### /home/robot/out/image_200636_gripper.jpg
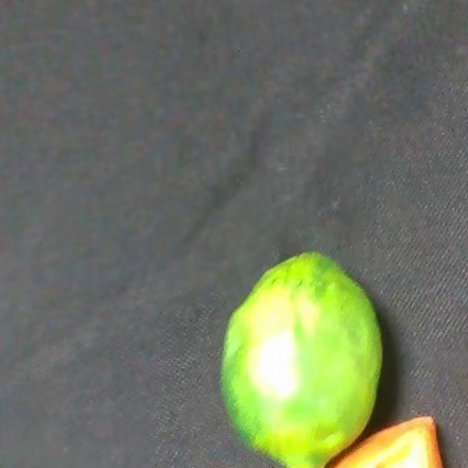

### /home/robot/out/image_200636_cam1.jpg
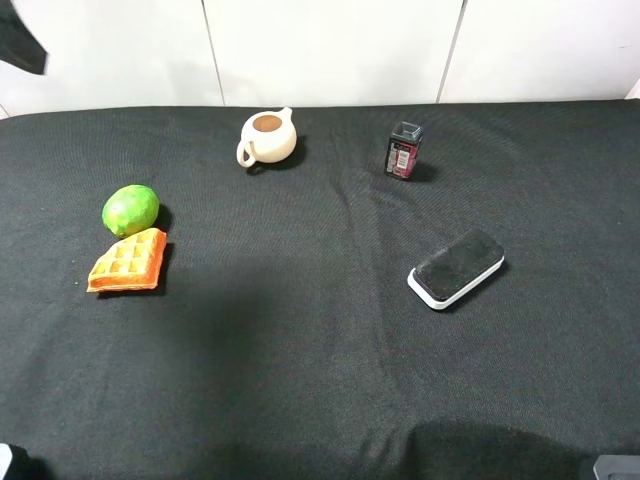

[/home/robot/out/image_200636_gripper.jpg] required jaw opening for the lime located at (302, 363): 68 mm
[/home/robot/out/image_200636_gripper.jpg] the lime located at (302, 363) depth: 335 mm
